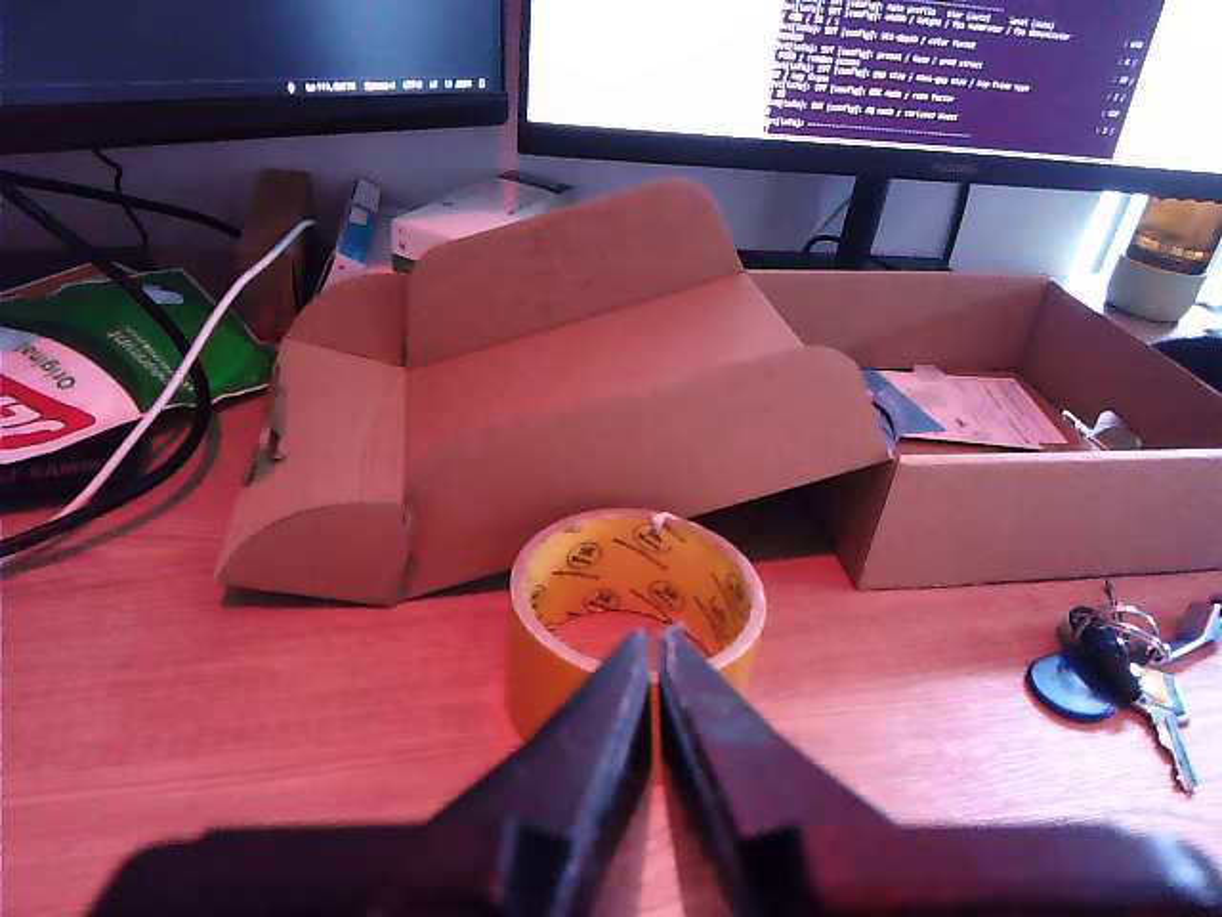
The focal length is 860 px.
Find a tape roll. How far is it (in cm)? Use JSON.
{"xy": [652, 564], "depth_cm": 32.9}
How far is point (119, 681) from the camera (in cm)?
30.1
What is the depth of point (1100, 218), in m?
0.81
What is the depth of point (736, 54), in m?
0.53
